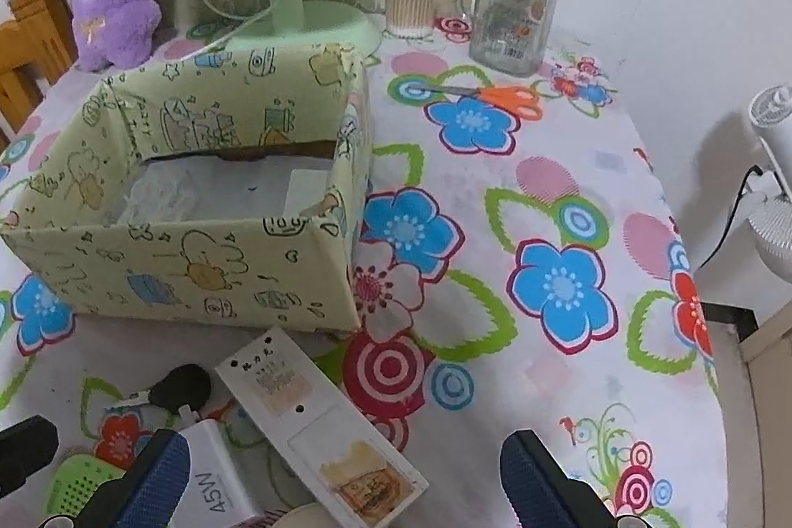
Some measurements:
need width of the chocolate box
A rough figure will do.
Answer: Approximately 44 mm.
Estimate depth: the chocolate box. A rough figure will do.
Answer: It's roughly 205 mm from the lens.
Distance of the flowered tablecloth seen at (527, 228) relative to the chocolate box seen at (319, 436)? A rough figure will do.
Answer: Close to 201 mm.
Of the two, the purple plush toy and the flowered tablecloth, which one is farther back?
Answer: The purple plush toy is further.
